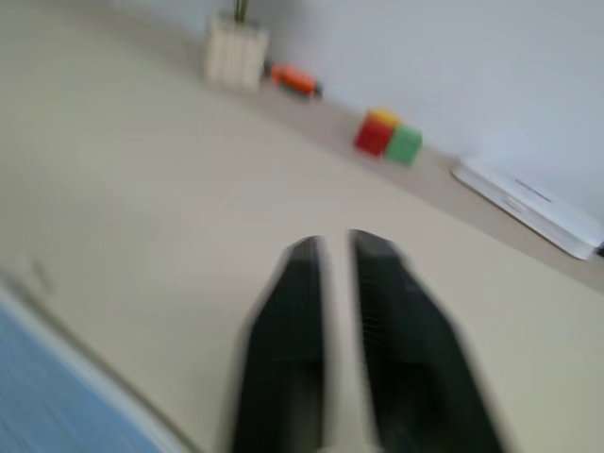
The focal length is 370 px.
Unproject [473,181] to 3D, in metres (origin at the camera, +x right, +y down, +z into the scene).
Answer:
(0.239, -0.061, 0.507)

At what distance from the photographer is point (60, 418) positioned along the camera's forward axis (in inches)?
6.09

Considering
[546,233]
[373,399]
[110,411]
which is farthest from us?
[546,233]

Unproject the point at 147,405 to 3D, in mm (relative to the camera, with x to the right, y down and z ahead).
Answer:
(-70, 83, 173)

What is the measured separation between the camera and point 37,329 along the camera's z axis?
0.181 m

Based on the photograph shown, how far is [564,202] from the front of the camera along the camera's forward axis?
496 millimetres

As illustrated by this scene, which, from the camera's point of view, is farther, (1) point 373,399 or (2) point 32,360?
(2) point 32,360

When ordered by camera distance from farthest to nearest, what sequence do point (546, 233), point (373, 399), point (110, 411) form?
point (546, 233)
point (110, 411)
point (373, 399)

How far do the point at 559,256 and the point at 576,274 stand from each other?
3.0 cm

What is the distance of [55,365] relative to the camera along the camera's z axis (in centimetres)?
17.1

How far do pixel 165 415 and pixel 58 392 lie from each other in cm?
4.7

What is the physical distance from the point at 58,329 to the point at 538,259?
452 mm

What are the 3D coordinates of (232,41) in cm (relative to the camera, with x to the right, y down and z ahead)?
(-8.9, -25.4, 51.0)

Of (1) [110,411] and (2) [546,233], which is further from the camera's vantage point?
(2) [546,233]

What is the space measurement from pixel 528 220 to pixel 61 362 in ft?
1.647

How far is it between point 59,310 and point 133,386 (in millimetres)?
59

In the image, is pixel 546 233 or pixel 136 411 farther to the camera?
pixel 546 233

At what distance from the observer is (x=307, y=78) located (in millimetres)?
617

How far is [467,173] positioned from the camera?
509mm

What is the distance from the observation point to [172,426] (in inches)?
6.63

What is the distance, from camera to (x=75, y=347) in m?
0.182

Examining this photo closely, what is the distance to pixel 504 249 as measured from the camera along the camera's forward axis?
1.330 feet
